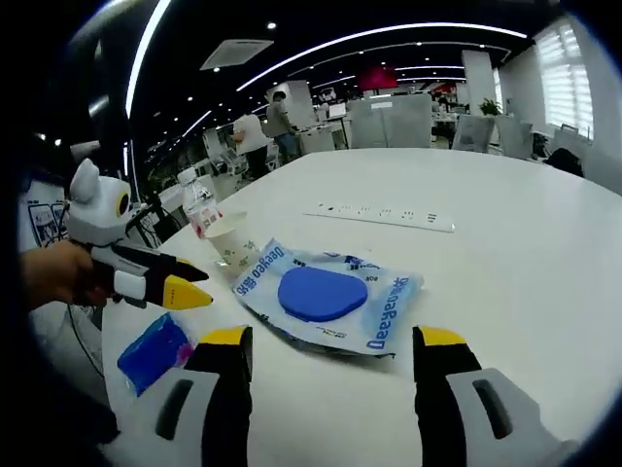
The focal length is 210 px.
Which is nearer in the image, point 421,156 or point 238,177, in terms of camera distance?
point 421,156

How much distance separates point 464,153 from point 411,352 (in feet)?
2.83

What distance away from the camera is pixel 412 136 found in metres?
0.86

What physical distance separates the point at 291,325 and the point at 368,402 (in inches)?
4.63

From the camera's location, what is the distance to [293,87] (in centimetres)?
438.2

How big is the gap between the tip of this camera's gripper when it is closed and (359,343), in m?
0.07

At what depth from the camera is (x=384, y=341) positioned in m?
0.17

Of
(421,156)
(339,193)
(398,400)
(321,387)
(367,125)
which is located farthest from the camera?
(367,125)

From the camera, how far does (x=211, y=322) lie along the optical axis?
24.2cm

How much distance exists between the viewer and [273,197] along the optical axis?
58.4 centimetres

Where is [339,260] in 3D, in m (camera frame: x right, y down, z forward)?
(0.019, 0.033, 0.285)

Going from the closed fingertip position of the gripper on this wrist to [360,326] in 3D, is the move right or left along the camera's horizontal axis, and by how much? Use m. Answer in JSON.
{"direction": "right", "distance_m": 0.023}

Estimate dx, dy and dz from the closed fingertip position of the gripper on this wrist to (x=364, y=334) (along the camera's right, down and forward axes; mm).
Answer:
(27, 40, 55)

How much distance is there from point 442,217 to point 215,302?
0.42 metres

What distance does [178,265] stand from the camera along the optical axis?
204 mm

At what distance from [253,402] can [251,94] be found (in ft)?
21.43

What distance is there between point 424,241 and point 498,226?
16.6cm

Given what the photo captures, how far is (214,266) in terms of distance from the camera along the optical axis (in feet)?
1.17

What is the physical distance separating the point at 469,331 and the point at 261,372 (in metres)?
0.23

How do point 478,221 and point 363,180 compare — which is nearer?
point 478,221

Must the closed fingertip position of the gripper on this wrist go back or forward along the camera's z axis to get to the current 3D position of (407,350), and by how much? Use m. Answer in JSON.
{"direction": "forward", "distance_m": 0.041}

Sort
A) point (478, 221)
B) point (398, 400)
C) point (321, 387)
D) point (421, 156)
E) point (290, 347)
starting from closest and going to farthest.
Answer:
1. point (398, 400)
2. point (321, 387)
3. point (290, 347)
4. point (478, 221)
5. point (421, 156)

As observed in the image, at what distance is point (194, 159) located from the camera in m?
4.81

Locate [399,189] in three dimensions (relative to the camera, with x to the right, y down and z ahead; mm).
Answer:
(181, -116, 470)

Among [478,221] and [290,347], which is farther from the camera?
[478,221]

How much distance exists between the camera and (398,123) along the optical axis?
879mm

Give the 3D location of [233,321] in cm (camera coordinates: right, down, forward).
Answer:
(-12.4, 11.4, 24.0)
